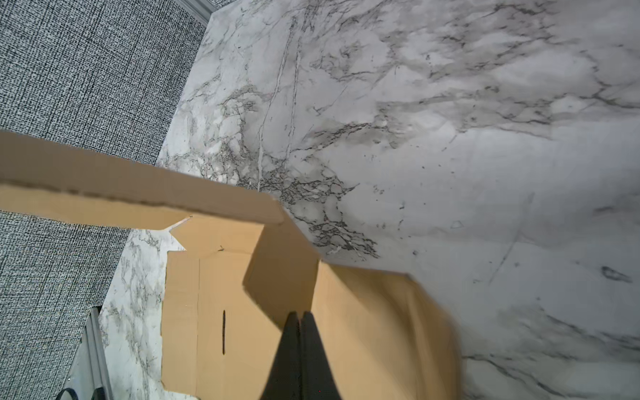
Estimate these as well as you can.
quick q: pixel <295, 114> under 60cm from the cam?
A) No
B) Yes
B
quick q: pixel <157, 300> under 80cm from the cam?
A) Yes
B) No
A
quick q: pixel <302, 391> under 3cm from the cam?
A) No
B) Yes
A
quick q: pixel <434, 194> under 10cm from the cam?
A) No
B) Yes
A
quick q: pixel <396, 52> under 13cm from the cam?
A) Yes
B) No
B
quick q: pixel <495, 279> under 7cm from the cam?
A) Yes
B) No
B
